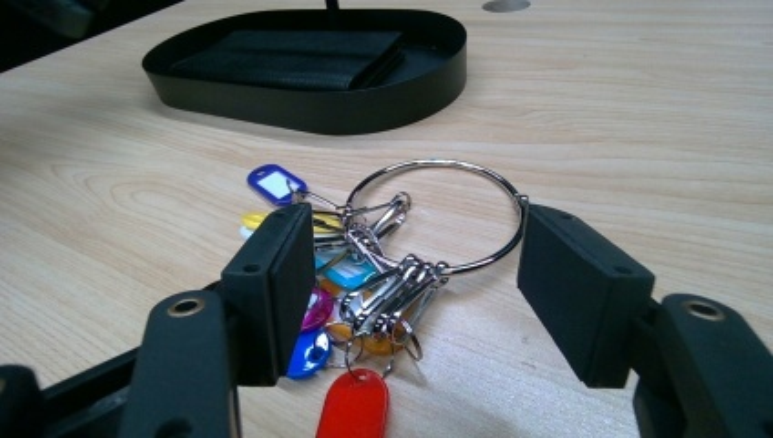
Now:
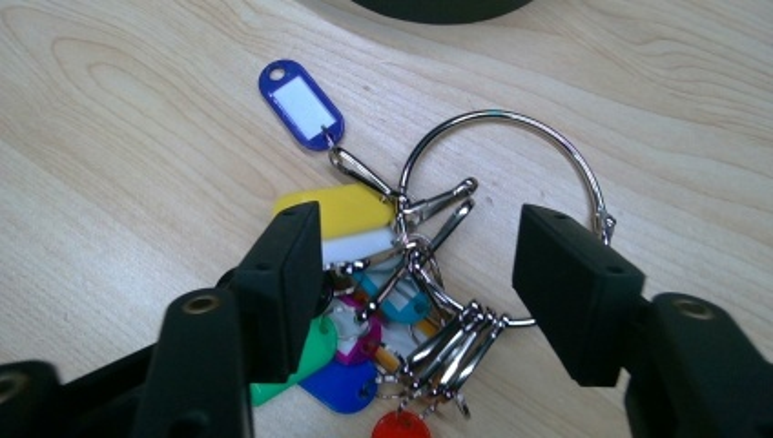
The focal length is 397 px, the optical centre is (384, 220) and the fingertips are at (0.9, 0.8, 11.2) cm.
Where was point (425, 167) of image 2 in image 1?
[368, 199]
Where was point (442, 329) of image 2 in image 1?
[380, 276]
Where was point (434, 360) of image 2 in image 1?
[374, 295]
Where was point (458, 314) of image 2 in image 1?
[395, 265]
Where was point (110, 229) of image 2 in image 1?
[115, 279]
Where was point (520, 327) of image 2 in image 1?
[460, 274]
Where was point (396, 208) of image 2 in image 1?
[343, 216]
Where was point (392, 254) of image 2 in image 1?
[338, 240]
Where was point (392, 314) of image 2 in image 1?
[339, 281]
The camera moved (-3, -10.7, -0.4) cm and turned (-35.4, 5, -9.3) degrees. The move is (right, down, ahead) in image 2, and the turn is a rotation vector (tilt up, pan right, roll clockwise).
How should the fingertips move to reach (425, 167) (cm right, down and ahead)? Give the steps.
Same point in image 1: (368, 199)
Lens distortion: small
Without the rotation = (368, 199) rotated by (35.4, -5, 9.3) degrees = (352, -102)
Shift in y = -102 − 167 = -269 px
Pixels from centre = -102 − 220 = -322 px
Depth = (focal length × move down − pixels from centre × move ahead) / shift = (397 × (-10.7) − (-322) × (-0.4)) / (-269) = (-4247.9 − 128.8) / (-269) = -4376.7 / (-269) = 16.3 cm
Right of the camera = (x − centre x) × depth / focal length = (425 − 384) × 16.3 / 397 = 1.7 cm
Down from the camera = (y − centre y) × depth / focal length = (167 − 220) × 16.3 / 397 = -2.2 cm
From the fingertips = (right, down, depth) − fingertips = (1.7, -2.2, 16.3) − (0.9, 0.8, 11.2) = (0.8, -3.0, 5.1) cm
Between the fingers? no
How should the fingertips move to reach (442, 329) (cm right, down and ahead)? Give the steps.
Same point in image 1: (380, 276)
Lens distortion: small
Without the rotation = (380, 276) rotated by (35.4, -5, 9.3) degrees = (354, 10)
Shift in y = 10 − 329 = -319 px
Pixels from centre = 10 − 220 = -210 px
Depth = (focal length × move down − pixels from centre × move ahead) / shift = (397 × (-10.7) − (-210) × (-0.4)) / (-319) = (-4247.9 − 84) / (-319) = -4331.9 / (-319) = 13.6 cm
Right of the camera = (x − centre x) × depth / focal length = (442 − 384) × 13.6 / 397 = 2.0 cm
Down from the camera = (y − centre y) × depth / focal length = (329 − 220) × 13.6 / 397 = 3.7 cm
From the fingertips = (right, down, depth) − fingertips = (2.0, 3.7, 13.6) − (0.9, 0.8, 11.2) = (1.1, 2.9, 2.4) cm
Between the fingers? no
